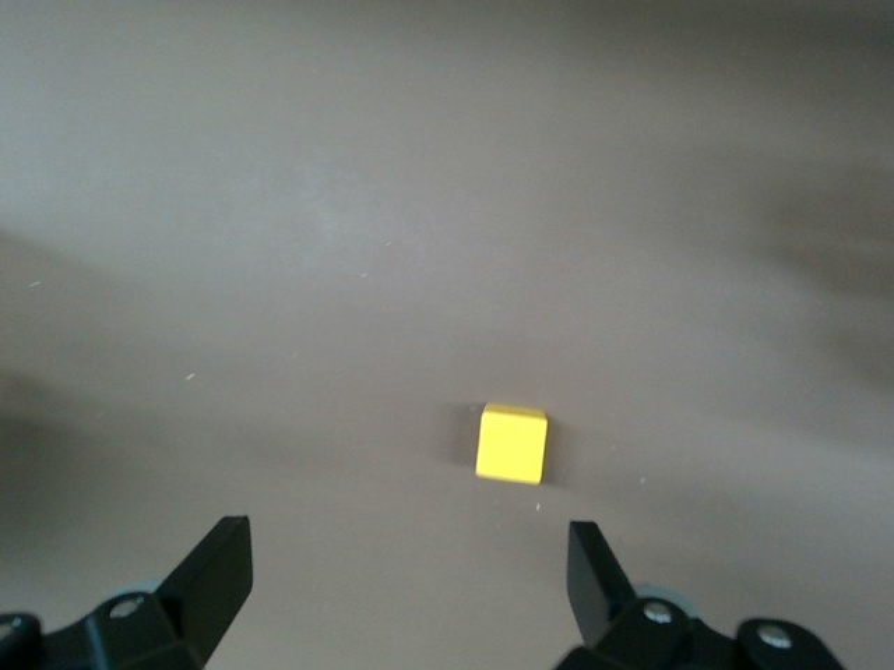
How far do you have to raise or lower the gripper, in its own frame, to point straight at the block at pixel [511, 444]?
4.9 cm down

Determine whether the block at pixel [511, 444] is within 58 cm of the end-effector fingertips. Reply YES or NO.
YES

